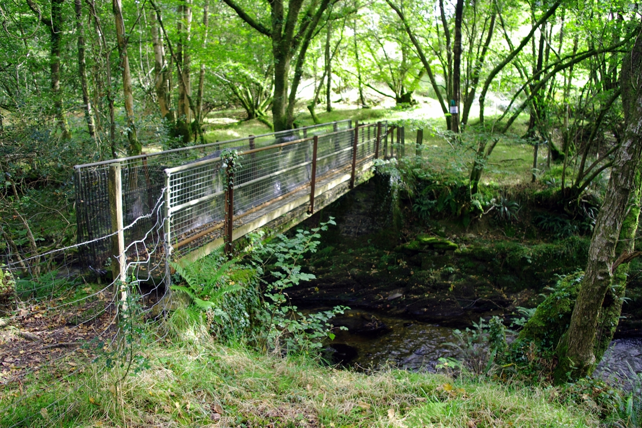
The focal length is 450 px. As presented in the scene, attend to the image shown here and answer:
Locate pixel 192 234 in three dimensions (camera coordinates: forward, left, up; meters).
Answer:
(5.51, 1.57, -0.25)

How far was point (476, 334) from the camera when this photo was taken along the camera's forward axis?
7.02 m

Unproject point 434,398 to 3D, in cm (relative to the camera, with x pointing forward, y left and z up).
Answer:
(405, -102, -166)

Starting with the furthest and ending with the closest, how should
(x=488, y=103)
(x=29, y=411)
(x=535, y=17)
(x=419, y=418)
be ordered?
1. (x=488, y=103)
2. (x=535, y=17)
3. (x=419, y=418)
4. (x=29, y=411)

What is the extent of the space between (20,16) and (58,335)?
5756 mm

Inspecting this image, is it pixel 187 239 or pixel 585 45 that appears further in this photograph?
pixel 585 45

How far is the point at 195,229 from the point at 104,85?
3821 millimetres

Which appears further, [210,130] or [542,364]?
[210,130]

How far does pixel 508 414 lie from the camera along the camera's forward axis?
153 inches

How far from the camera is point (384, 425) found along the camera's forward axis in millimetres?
3463

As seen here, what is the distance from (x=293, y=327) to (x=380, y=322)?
4.12 meters

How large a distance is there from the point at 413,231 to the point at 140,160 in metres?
7.50

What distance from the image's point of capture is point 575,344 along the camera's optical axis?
18.1 ft

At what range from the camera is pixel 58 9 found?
7949 mm

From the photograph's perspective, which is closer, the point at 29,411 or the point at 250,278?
the point at 29,411

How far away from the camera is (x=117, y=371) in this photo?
322 cm

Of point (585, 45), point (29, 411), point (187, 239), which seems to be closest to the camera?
point (29, 411)

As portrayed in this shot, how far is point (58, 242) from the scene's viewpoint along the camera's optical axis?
6.96m

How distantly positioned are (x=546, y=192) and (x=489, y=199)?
1.46 meters

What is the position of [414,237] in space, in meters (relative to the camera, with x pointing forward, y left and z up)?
(11.78, -2.44, -0.62)

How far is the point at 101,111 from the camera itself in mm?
8211

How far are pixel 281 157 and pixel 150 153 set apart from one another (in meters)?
2.72

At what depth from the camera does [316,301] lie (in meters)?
10.1
